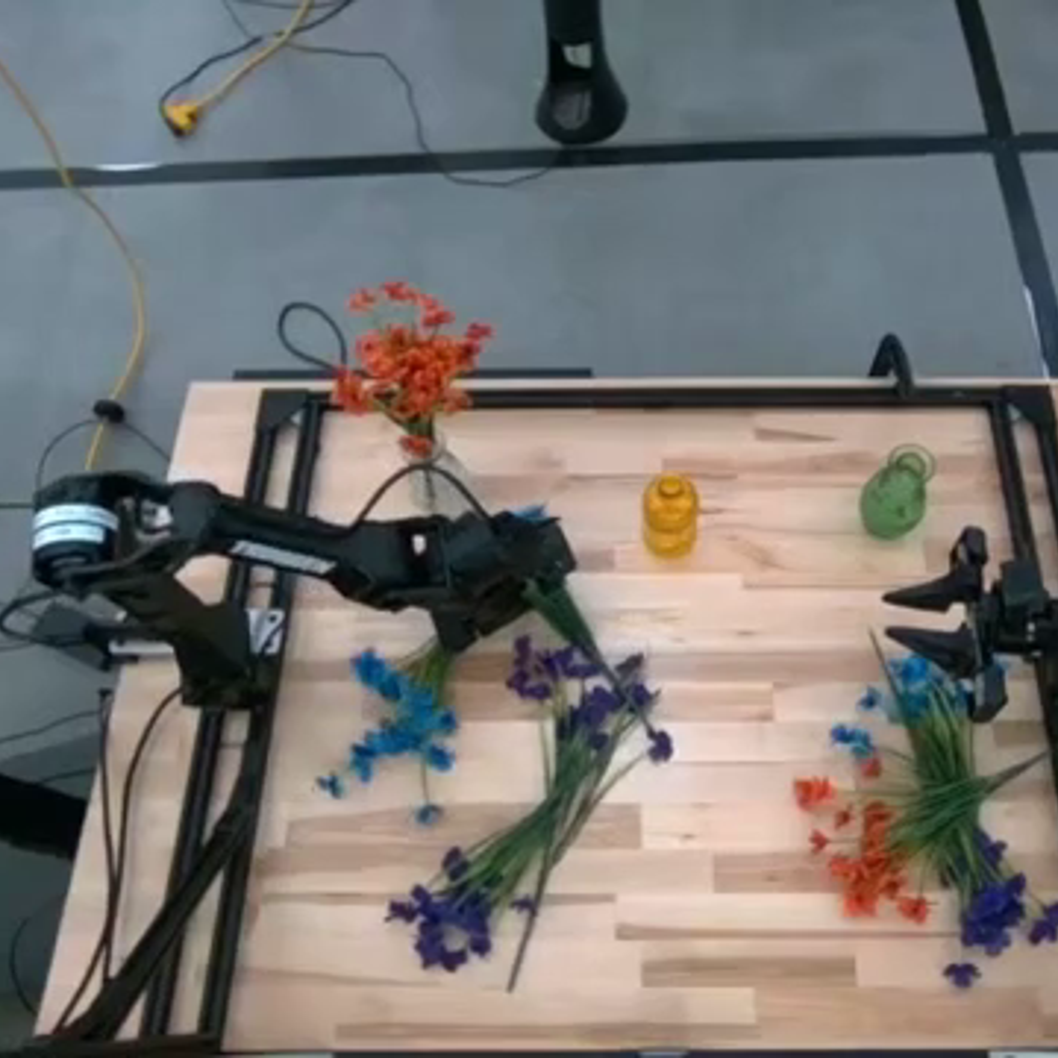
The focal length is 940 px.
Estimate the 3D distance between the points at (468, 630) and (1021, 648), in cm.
55.7
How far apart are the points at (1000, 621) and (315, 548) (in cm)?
60.0
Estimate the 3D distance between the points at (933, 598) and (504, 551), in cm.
40.7
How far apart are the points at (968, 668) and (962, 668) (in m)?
0.006
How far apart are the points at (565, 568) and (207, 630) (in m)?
0.343
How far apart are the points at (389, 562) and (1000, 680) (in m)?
0.544
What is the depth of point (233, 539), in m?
0.719
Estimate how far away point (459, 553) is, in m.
0.867
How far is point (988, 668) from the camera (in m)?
0.811
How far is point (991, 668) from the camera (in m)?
0.811
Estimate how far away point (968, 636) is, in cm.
83.1
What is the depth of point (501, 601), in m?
0.969
